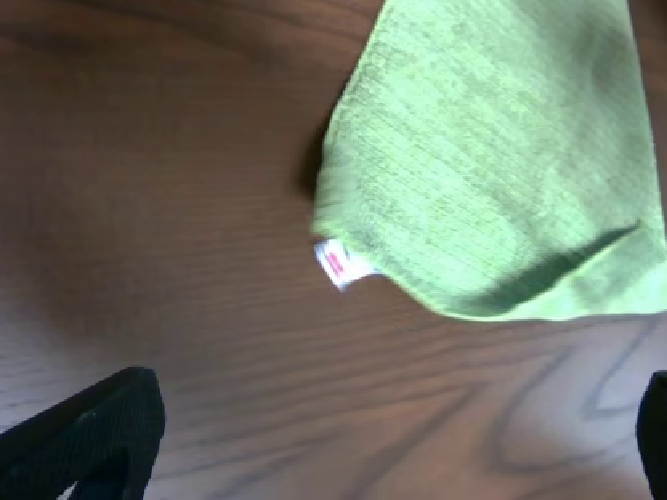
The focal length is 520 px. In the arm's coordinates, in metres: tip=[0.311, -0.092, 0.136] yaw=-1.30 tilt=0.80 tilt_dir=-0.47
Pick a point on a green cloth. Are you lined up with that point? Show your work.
Green cloth: at (521, 132)
Where the gripper would land if lowered vertically: (187, 321)
Offset right in the picture ≈ 0.195 m
Offset up in the picture ≈ 0.110 m
Picture right, in the arm's axes = (cos(yaw), sin(yaw)) = (cos(-1.30), sin(-1.30)) = (0.267, -0.964)
Picture up, in the arm's axes = (-sin(yaw), cos(yaw)) = (0.964, 0.267)
Move = offset right · picture right + offset up · picture up = 0.195 · (0.267, -0.964) + 0.110 · (0.964, 0.267) = (0.158, -0.159) m
Goal = tip + move = (0.311, -0.092) + (0.158, -0.159) = (0.469, -0.251) m
Distance to move = √(0.158² + (-0.159)²) = 0.224 m
Lined up (within 0.02 m)? 0.224 ≥ 0.02, so no
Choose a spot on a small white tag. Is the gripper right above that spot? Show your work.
Small white tag: at (339, 263)
Where the gripper would land if lowered vertically: (187, 321)
Offset right in the picture ≈ 0.069 m
Offset up in the picture ≈ 0.025 m
Picture right, in the arm's axes = (cos(yaw), sin(yaw)) = (cos(-1.30), sin(-1.30)) = (0.267, -0.964)
Picture up, in the arm's axes = (-sin(yaw), cos(yaw)) = (0.964, 0.267)
Move = offset right · picture right + offset up · picture up = 0.069 · (0.267, -0.964) + 0.025 · (0.964, 0.267) = (0.043, -0.060) m
Goal = tip + move = (0.311, -0.092) + (0.043, -0.060) = (0.354, -0.152) m
Distance to move = √(0.043² + (-0.060)²) = 0.074 m
Lined up (within 0.02 m)? 0.074 ≥ 0.02, so no
